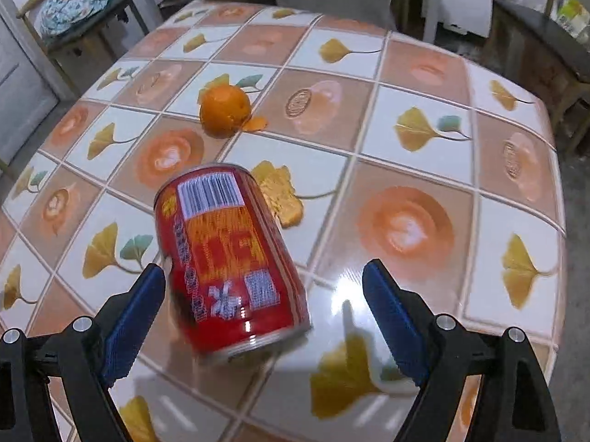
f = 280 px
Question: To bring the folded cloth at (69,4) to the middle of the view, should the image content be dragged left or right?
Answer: right

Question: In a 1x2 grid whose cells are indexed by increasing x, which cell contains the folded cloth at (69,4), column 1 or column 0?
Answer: column 0

